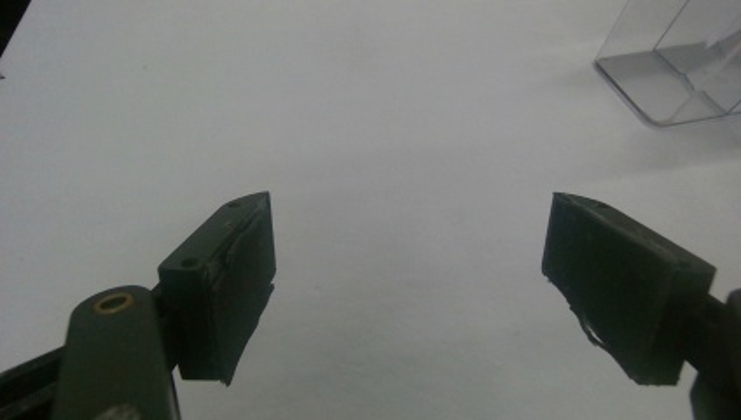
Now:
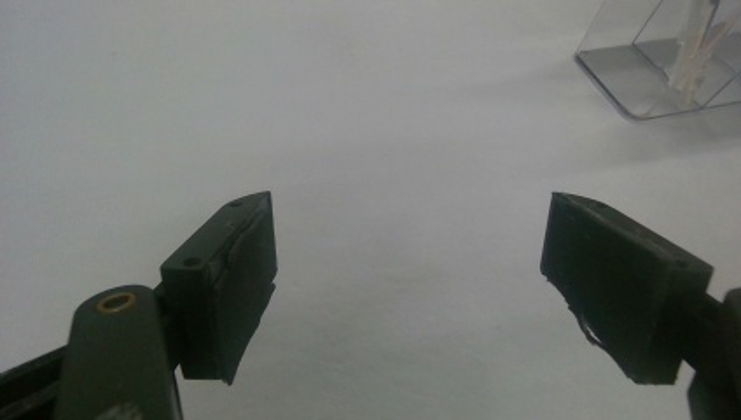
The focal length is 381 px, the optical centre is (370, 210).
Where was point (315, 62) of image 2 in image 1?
[335, 70]
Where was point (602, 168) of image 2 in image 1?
[620, 175]
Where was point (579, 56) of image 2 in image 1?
[598, 63]
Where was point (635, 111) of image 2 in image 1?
[656, 117]
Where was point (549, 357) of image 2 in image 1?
[562, 362]
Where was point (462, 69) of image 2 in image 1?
[479, 76]
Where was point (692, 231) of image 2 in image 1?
[715, 239]
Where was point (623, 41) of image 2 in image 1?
[643, 47]
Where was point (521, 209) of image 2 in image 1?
[536, 214]
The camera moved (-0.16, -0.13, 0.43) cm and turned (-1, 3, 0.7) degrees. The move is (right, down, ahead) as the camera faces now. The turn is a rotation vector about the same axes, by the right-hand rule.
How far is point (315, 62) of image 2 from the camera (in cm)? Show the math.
Match in image 1: (335, 70)
Lens distortion: small
With the camera's turn undone = (335, 70) rotated by (1, -3, -0.7) degrees = (313, 62)
Disparity in x = 313 − 315 = -2 px, too small to triangulate
Depth by eye ≈ 20.8 cm
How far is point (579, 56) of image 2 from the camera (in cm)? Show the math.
Match in image 1: (598, 63)
Lens distortion: small
With the camera's turn undone = (598, 63) rotated by (1, -3, -0.7) degrees = (571, 57)
Disparity in x = 571 − 579 = -8 px, too small to triangulate
Depth by eye ≈ 22.1 cm
